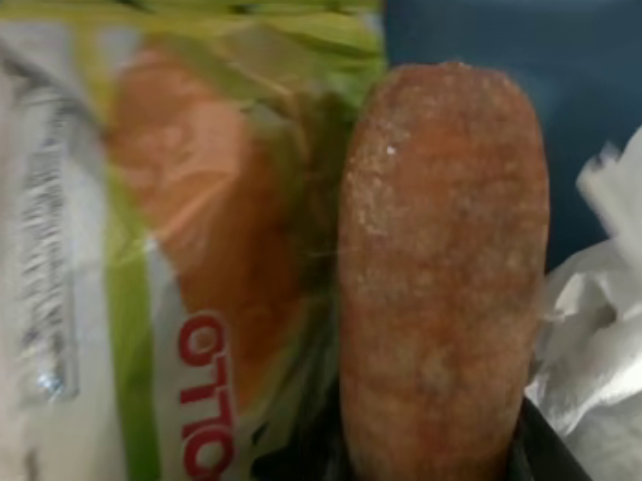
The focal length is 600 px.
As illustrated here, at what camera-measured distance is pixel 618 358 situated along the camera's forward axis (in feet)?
0.26

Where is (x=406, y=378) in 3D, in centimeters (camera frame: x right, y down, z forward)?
(1.1, 1.7, 7.3)

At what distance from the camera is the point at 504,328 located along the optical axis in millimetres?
71

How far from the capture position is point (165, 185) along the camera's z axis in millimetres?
71

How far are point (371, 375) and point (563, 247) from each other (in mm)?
44

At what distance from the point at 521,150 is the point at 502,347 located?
24 millimetres

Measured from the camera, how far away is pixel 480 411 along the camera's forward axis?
0.07m

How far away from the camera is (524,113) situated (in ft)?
0.23

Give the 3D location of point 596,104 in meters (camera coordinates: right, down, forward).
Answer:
(0.045, -0.022, 0.091)

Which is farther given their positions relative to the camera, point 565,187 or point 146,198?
point 565,187

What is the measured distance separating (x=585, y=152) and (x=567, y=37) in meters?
0.02

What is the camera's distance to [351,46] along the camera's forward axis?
85mm

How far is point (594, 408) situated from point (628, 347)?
0.50 inches

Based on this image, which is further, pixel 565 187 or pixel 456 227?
pixel 565 187

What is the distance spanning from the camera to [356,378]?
0.08 m

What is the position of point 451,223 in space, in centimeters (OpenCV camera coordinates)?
(1.5, -0.2, 6.8)

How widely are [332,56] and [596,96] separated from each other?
0.04 m

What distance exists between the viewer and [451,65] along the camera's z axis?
2.73 inches

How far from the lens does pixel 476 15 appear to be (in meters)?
0.09

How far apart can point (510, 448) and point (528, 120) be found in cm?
4.3

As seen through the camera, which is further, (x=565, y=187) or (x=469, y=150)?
(x=565, y=187)
